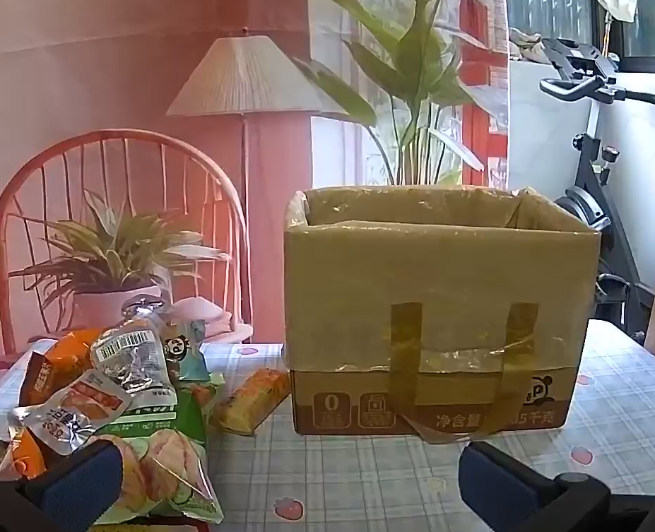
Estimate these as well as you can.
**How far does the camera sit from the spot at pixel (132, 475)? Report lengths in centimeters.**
35.8 centimeters.

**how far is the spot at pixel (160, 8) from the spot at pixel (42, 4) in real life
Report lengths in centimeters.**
17.9 centimeters.

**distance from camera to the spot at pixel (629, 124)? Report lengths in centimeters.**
152.7 centimeters.

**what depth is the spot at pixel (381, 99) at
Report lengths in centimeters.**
84.8 centimeters.

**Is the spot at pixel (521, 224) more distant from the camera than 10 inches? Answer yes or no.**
Yes.

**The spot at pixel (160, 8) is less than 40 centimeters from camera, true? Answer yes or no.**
No.

